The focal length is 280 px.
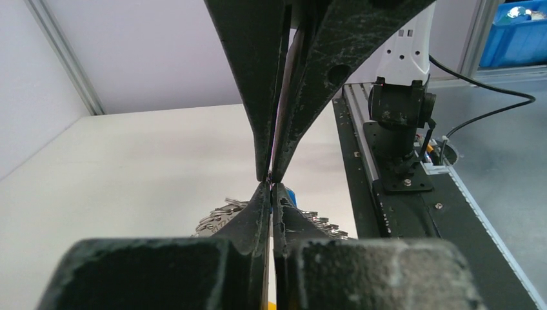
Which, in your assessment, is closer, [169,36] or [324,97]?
[324,97]

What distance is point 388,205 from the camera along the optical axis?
1.300 feet

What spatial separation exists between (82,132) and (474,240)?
84.4 cm

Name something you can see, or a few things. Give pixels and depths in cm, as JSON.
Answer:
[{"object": "blue bin", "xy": [518, 32], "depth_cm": 66.4}]

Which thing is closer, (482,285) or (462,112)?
(482,285)

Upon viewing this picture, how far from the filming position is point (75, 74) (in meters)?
0.753

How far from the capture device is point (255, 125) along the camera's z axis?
0.370ft

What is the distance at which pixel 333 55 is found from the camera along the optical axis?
0.273ft

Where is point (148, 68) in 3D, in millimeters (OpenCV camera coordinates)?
(-346, -240, 748)

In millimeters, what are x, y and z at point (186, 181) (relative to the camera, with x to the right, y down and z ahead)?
(-161, 44, 501)

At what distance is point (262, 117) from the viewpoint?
10.8 centimetres

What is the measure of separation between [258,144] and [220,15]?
0.059 m

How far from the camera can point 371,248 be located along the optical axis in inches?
1.29

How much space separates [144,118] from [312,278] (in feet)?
2.595

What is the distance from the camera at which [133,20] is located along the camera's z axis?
2.231 ft

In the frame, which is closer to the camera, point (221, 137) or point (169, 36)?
point (221, 137)

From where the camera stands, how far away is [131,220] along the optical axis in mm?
438

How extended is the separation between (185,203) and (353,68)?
1.379ft
